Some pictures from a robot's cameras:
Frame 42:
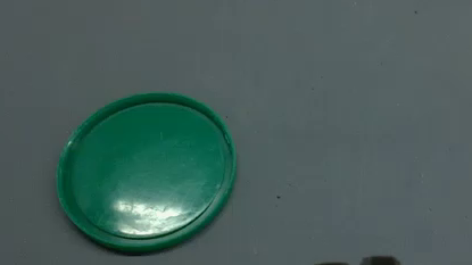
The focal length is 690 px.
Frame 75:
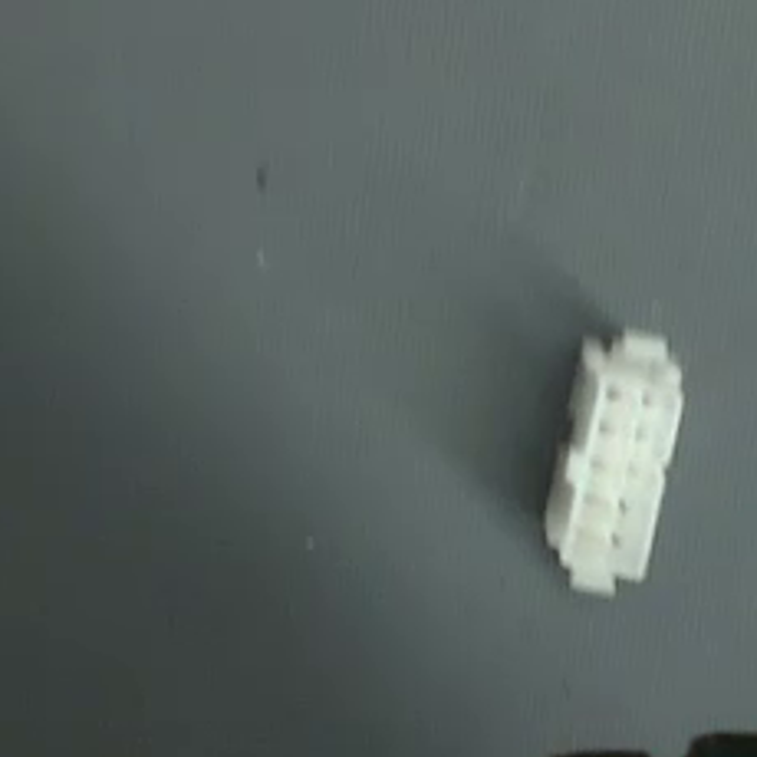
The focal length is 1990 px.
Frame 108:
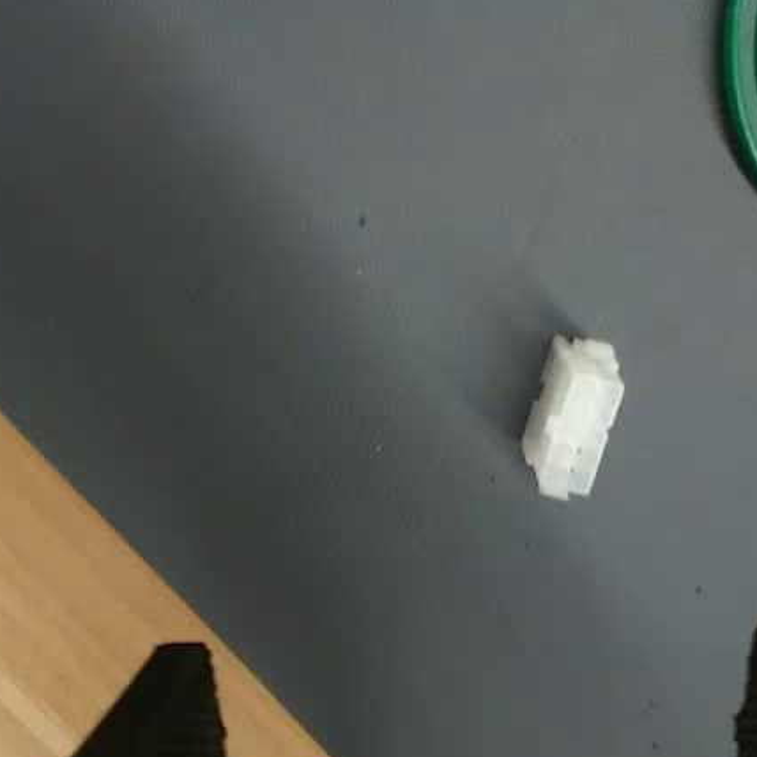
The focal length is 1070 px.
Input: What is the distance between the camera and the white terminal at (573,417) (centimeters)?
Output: 19.7
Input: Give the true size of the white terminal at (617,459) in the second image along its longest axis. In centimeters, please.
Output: 3.1
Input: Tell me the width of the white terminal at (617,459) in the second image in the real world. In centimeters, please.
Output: 1.3
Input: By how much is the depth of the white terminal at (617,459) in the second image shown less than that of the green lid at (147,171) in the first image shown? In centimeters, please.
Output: 11.4
